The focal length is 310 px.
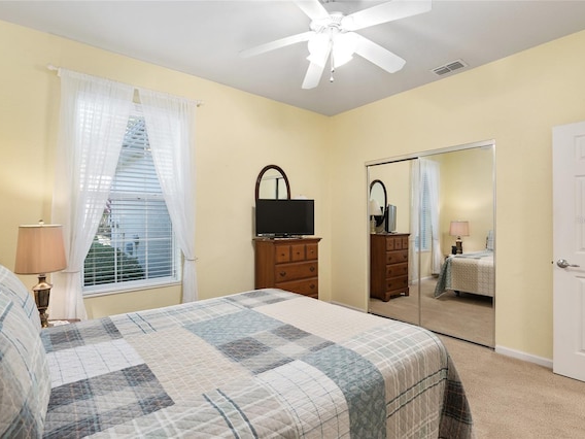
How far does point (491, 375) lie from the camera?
2659 mm

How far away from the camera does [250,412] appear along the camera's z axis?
0.96 metres

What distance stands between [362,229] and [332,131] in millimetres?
1557

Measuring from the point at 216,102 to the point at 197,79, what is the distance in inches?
11.9

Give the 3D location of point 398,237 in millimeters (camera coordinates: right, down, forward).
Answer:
(1356, 233, 4102)

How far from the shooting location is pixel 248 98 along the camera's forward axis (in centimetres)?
385

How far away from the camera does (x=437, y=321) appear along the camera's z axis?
12.0 feet

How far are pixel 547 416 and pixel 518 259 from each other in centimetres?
136

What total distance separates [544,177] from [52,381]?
145 inches

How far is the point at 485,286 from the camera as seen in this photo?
10.7 feet

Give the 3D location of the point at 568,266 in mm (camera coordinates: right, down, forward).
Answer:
(2242, 383, 2636)

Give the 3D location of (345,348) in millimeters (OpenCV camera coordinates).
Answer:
(234, 574, 1404)

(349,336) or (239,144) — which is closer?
(349,336)

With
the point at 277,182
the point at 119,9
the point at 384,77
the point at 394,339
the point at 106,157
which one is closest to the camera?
the point at 394,339

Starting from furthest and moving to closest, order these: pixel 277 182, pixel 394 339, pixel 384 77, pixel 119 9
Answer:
pixel 277 182 → pixel 384 77 → pixel 119 9 → pixel 394 339

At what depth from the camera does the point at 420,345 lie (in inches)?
59.1

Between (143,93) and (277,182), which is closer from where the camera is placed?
(143,93)

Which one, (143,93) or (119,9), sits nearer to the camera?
(119,9)

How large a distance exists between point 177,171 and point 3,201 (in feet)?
4.54

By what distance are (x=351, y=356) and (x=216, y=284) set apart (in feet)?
8.14

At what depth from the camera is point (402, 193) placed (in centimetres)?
401

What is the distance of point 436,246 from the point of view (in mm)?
3707

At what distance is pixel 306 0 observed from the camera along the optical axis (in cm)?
177
